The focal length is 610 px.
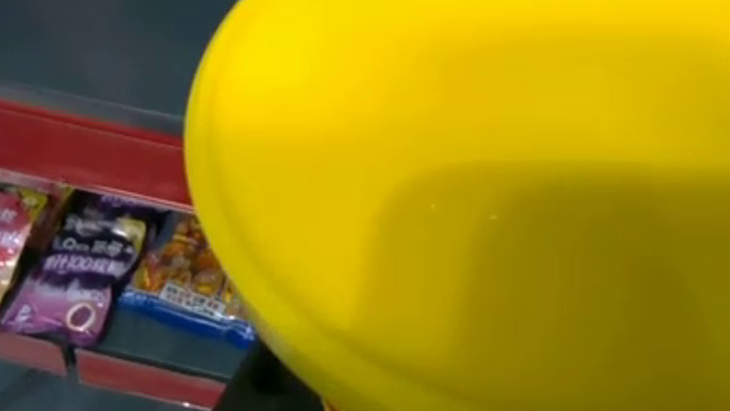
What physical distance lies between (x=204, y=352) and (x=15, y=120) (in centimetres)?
40.1

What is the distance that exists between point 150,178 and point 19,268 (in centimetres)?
51.9

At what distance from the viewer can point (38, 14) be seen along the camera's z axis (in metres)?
0.377

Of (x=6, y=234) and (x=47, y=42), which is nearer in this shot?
(x=47, y=42)

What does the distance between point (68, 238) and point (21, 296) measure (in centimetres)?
8.0

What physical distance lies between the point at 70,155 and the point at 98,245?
458 mm

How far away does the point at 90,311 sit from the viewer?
2.328 ft

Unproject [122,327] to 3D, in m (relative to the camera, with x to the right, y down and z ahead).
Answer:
(-0.264, 0.136, 0.704)

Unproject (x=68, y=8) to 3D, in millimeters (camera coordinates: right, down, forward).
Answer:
(-168, -112, 381)

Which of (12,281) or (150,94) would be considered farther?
(12,281)

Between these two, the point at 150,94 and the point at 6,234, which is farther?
the point at 6,234

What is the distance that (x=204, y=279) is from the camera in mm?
702

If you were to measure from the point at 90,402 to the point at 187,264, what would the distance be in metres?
0.498

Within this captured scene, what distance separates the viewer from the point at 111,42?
1.184ft

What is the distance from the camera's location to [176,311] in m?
0.689

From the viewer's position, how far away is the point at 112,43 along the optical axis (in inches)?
14.16

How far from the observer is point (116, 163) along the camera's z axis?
32.9 cm

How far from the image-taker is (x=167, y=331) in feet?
2.285

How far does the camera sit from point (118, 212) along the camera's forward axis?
0.785 m

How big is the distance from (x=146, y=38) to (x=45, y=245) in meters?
0.500

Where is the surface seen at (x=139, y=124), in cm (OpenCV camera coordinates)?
(-11.1, -3.9, 32.3)
